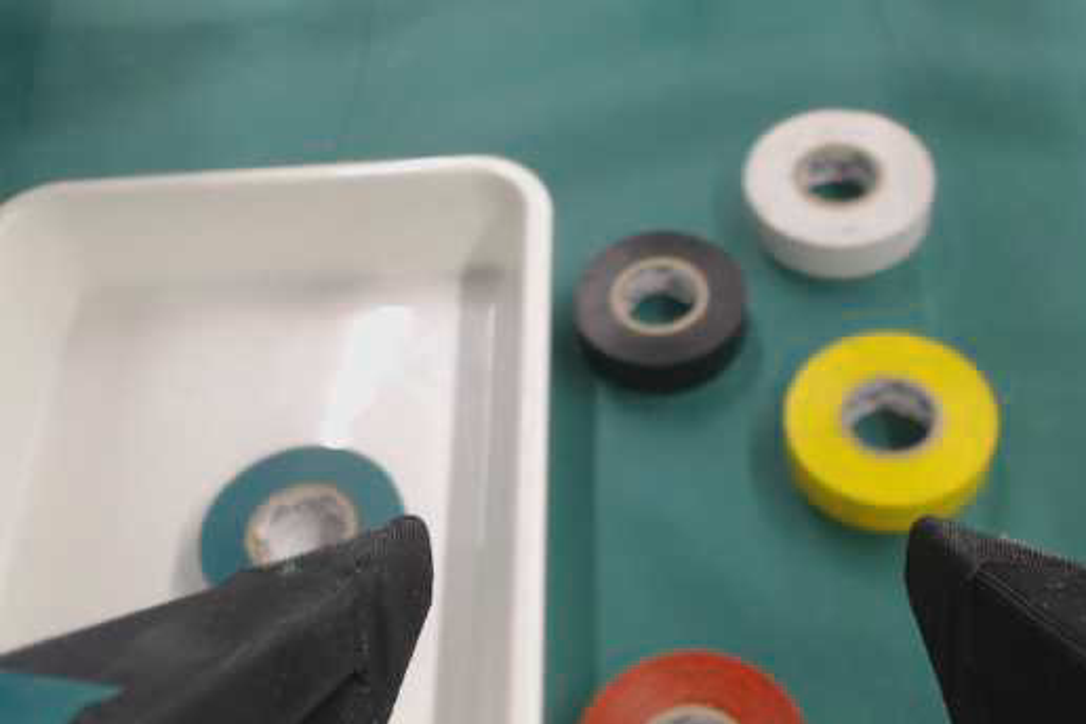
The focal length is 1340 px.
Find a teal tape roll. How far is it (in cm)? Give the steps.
Position in the image: (302, 499)
Endpoints: (202, 533), (384, 471)
Size in pixels = sqrt((384 - 202)^2 + (533 - 471)^2) = 192 px
Real size ≈ 6.6 cm
Depth = focal length * real size / size in pixels = 1340 * 6.6 / 192 = 46.1 cm
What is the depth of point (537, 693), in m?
0.41
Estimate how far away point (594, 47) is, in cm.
62.1
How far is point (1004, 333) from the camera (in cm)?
52.3
